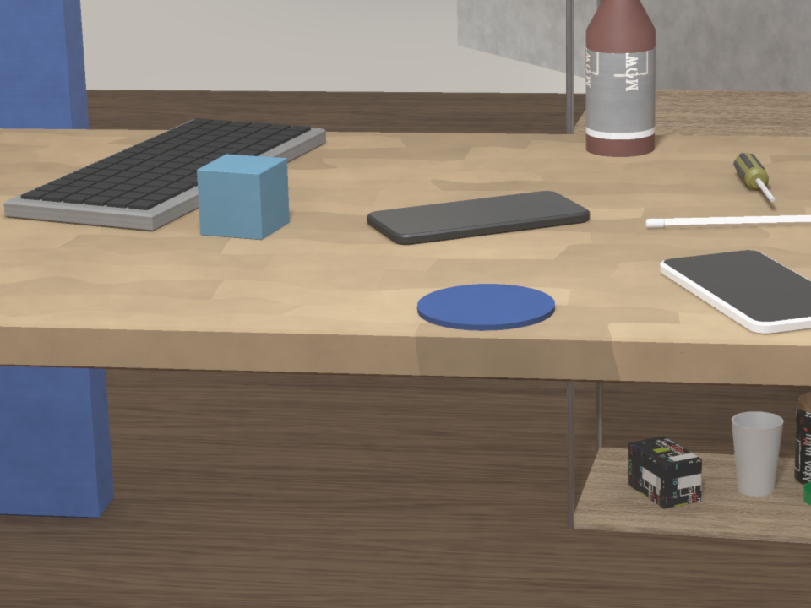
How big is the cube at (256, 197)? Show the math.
Actual span ≈ 6.8 cm
Edge pixels: (198, 197), (288, 197)
Span in pixels = 288 − 198 = 90 px
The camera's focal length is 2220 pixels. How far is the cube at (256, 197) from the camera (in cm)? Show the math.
Distance from the camera = focal length × actual span ÷ span in pixels = 2220 × 6.8 ÷ 90 = 167.7 cm
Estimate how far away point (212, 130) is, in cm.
190.2
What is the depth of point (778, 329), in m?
1.38
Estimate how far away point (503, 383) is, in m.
3.96
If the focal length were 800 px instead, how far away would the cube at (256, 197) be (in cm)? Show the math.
Distance from the camera = focal length × actual span ÷ span in pixels = 800 × 6.8 ÷ 90 = 60.4 cm
